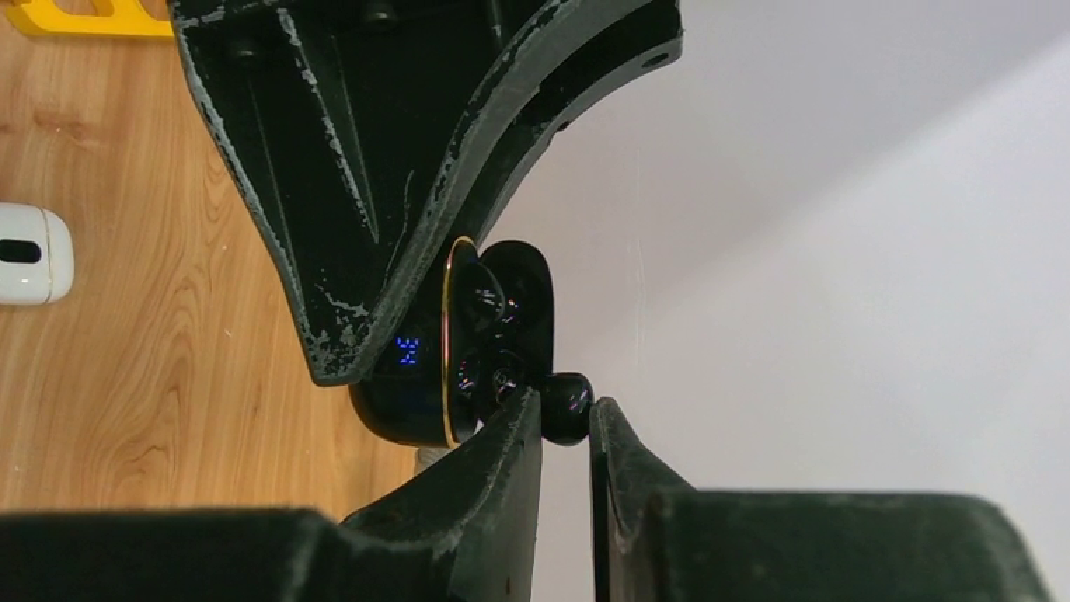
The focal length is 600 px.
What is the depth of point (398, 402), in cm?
14.5
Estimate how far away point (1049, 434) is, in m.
0.52
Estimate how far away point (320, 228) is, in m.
0.13
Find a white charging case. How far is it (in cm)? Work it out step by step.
Location: (35, 235)
Endpoints: (37, 208), (37, 303)
Span in pixels = 303 - 208 = 95 px
True span ≈ 5.2 cm
Distance = focal length × true span / span in pixels = 600 × 5.2 / 95 = 32.8 cm
